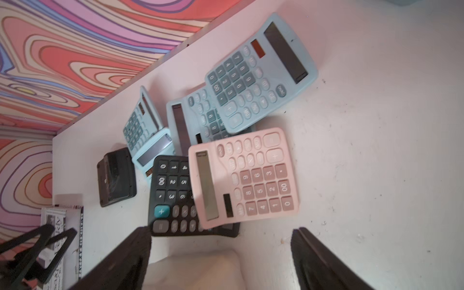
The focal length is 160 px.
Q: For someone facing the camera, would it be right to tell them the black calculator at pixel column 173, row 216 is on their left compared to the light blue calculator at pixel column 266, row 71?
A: no
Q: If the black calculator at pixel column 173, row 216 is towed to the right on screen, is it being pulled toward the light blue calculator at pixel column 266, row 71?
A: yes
